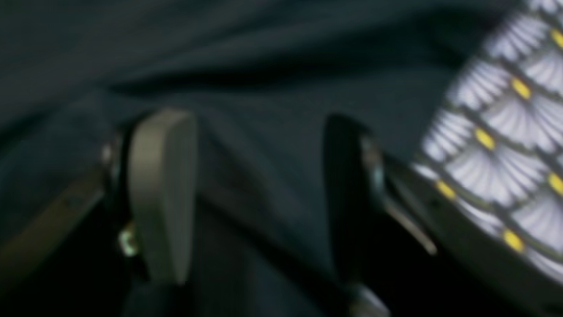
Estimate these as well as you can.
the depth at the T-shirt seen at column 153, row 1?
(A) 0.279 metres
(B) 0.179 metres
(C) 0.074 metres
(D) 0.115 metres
(B) 0.179 metres
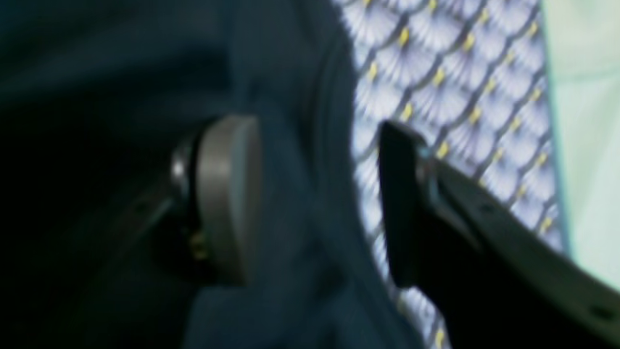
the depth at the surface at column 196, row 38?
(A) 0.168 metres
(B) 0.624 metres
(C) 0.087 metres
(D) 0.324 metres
(A) 0.168 metres
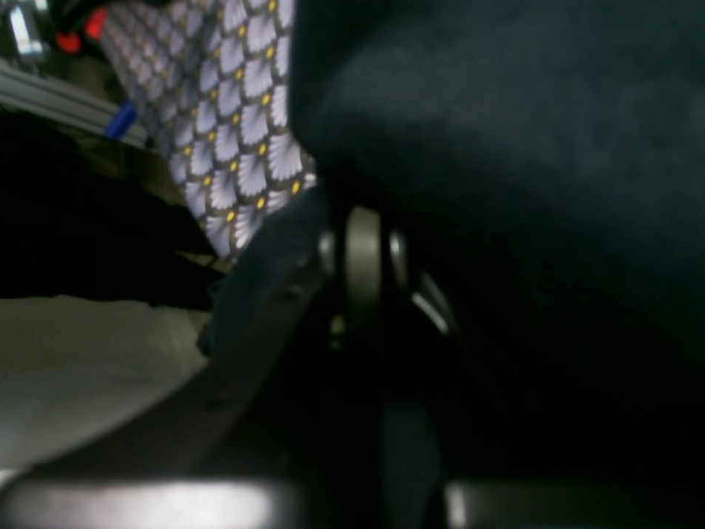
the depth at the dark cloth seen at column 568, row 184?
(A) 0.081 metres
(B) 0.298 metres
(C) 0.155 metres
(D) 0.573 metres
(A) 0.081 metres
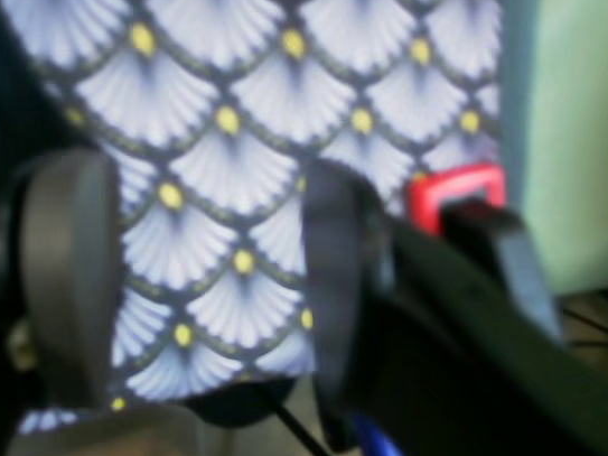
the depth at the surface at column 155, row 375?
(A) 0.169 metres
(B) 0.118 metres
(A) 0.169 metres
